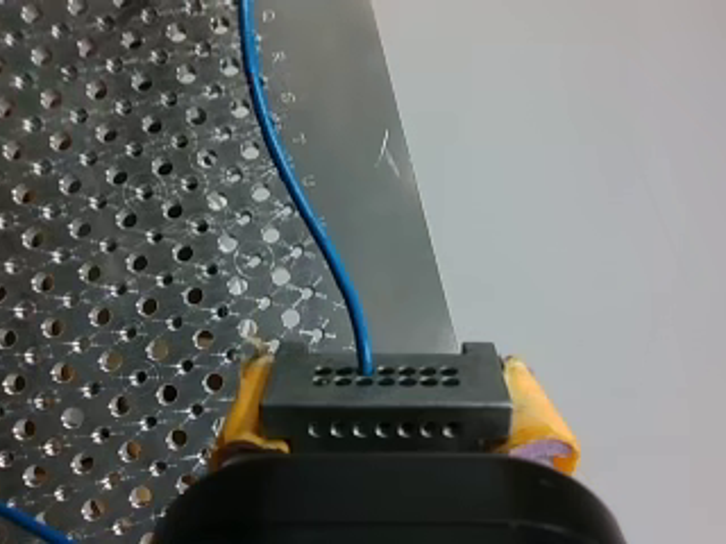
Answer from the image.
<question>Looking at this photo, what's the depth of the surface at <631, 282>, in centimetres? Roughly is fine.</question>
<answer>34 centimetres</answer>
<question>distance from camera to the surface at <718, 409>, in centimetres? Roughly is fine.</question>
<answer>34 centimetres</answer>
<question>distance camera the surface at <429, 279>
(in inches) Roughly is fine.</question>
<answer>13 inches</answer>
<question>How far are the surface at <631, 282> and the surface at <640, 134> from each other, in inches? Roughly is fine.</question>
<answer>3 inches</answer>
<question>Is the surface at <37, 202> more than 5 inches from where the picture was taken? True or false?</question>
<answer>true</answer>
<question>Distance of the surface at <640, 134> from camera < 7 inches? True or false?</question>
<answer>false</answer>
